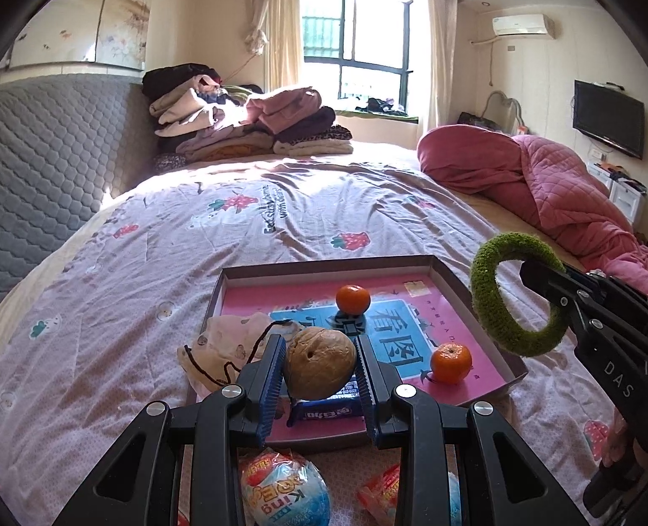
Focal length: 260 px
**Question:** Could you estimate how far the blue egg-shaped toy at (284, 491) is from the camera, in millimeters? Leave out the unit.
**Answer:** 100

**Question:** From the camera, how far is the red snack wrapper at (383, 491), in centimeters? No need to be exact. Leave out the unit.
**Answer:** 11

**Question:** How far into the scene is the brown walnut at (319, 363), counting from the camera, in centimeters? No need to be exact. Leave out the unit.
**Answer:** 10

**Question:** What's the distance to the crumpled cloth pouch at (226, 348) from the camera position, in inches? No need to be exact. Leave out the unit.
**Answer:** 6

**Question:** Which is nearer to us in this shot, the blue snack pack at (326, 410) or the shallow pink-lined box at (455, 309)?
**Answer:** blue snack pack

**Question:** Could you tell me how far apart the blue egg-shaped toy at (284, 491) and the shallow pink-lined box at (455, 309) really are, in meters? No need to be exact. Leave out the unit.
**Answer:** 0.28

